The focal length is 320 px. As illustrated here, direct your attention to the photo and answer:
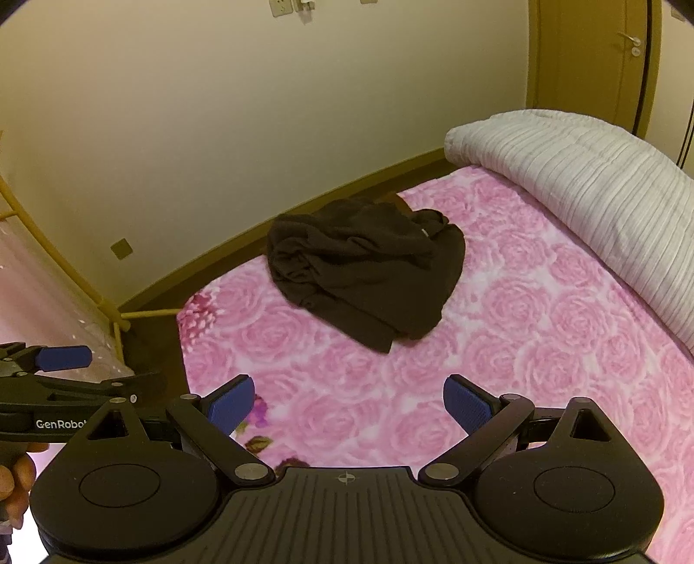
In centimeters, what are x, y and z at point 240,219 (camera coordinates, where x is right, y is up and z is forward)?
(-47.6, 36.5, 131.5)

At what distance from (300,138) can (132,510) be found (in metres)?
1.333

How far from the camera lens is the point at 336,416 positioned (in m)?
0.440

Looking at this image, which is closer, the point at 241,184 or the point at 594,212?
the point at 594,212

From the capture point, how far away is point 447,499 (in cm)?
5.3

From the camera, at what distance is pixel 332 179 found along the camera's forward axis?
137.7 cm

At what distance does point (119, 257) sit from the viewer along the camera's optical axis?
1.117 meters

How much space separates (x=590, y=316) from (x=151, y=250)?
1500 mm

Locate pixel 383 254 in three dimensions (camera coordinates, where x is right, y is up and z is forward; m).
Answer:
(0.052, 0.078, 0.507)

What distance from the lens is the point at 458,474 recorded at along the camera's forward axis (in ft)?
0.198

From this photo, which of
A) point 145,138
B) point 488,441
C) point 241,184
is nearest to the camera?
point 488,441

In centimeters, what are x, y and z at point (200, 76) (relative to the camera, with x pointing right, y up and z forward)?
(-50.2, 76.0, 80.2)

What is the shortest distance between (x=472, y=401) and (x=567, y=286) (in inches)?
22.02

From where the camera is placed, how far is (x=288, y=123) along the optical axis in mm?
1095

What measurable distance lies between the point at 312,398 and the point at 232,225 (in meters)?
1.095

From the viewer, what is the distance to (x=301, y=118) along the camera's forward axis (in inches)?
43.41

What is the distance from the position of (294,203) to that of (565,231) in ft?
3.651

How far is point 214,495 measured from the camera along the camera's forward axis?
0.167 ft

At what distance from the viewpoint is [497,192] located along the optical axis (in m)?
0.688

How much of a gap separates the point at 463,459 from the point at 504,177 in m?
0.831

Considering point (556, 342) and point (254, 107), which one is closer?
point (556, 342)

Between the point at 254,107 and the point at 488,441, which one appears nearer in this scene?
the point at 488,441

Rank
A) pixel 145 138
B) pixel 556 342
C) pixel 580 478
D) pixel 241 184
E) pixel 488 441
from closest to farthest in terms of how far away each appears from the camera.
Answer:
pixel 580 478
pixel 488 441
pixel 556 342
pixel 145 138
pixel 241 184
